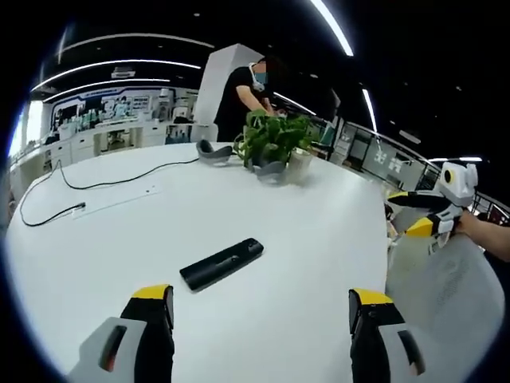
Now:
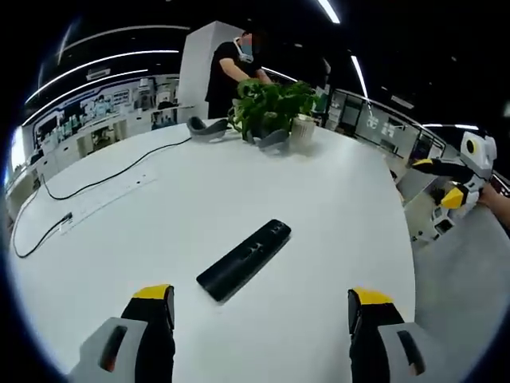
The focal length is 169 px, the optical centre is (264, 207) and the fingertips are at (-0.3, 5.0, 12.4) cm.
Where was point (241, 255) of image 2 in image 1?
[217, 261]
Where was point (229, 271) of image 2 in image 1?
[206, 270]
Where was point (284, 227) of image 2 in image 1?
[258, 245]
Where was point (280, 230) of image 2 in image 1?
[254, 247]
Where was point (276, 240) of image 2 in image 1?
[248, 254]
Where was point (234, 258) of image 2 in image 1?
[211, 262]
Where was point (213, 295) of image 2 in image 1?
[190, 285]
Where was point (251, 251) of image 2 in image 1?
[226, 259]
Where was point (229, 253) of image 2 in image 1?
[209, 257]
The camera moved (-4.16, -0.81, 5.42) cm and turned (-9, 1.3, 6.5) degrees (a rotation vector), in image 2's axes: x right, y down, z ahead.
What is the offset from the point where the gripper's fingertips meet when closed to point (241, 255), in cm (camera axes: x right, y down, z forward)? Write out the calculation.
Match in image 1: (217, 261)
Lens distortion: too large to triangulate
Depth by eye ~ 20.1 cm
Right of the camera ~ -2.9 cm
Down from the camera ~ 6.0 cm
From the fingertips = (right, down, depth) - fingertips = (-2.9, 6.0, 20.1) - (-0.3, 5.0, 12.4) = (-2.6, 1.0, 7.7) cm
Would closing now pinch that exact spot? no
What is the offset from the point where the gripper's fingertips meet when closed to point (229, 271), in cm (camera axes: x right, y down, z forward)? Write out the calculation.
Match in image 1: (206, 270)
Lens distortion: too large to triangulate
Depth by eye ~ 18.1 cm
Right of the camera ~ -4.0 cm
Down from the camera ~ 7.4 cm
From the fingertips = (right, down, depth) - fingertips = (-4.0, 7.4, 18.1) - (-0.3, 5.0, 12.4) = (-3.7, 2.4, 5.7) cm
Would closing now pinch that exact spot? no
